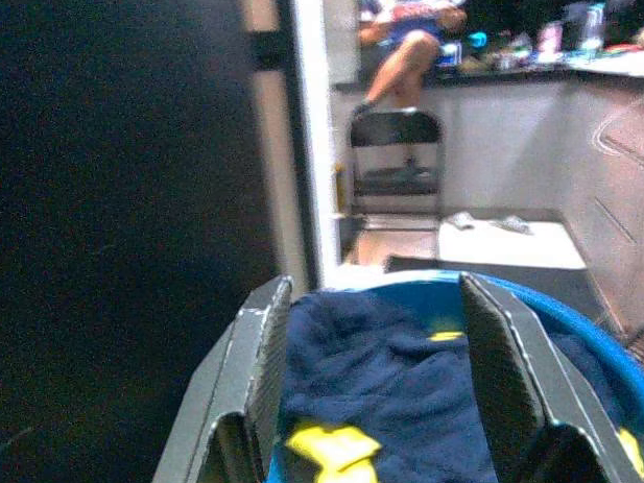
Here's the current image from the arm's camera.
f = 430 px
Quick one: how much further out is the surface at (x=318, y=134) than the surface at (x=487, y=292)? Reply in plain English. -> Around 112.3cm deeper.
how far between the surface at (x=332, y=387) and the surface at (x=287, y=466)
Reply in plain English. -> Estimated: 7.2cm.
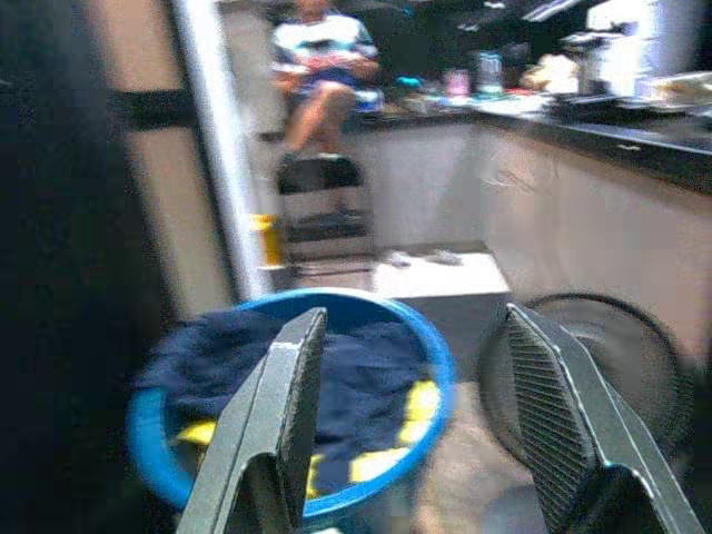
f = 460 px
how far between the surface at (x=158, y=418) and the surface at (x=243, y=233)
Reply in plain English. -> Estimated: 98.2cm.
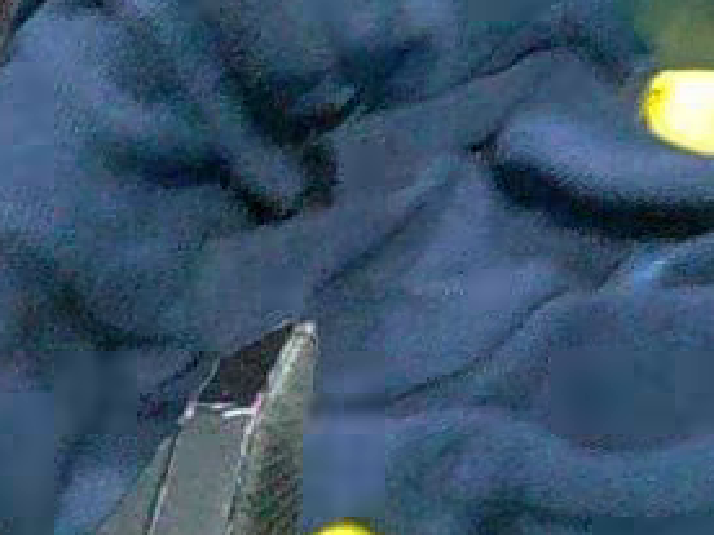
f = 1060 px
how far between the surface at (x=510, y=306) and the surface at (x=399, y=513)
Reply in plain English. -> Estimated: 4.5cm.
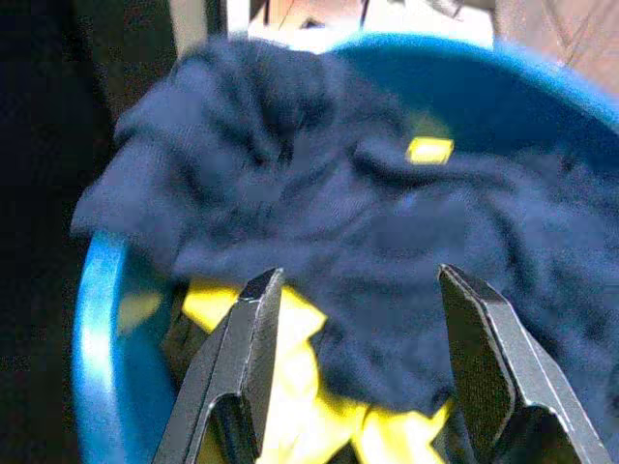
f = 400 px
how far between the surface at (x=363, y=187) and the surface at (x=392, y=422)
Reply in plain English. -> Estimated: 11.5cm.
